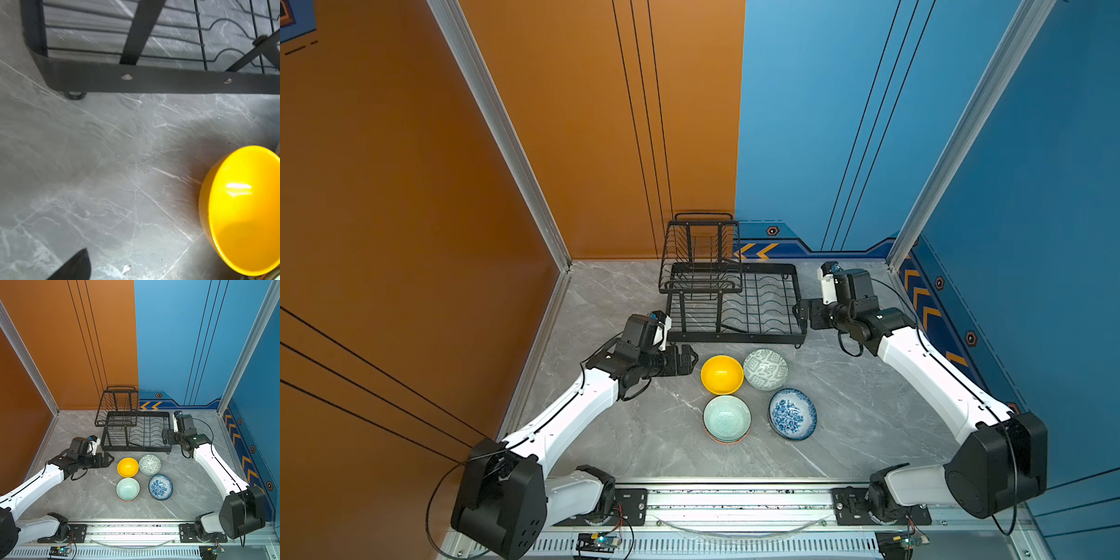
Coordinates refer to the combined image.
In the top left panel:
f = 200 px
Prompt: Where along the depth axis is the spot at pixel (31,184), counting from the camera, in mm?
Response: 194 millimeters

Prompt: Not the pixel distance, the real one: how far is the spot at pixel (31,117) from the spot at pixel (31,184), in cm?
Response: 5 centimeters

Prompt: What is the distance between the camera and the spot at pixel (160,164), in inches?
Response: 9 inches

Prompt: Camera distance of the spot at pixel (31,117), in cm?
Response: 20 centimeters

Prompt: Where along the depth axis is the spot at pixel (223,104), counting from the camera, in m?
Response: 0.25 meters

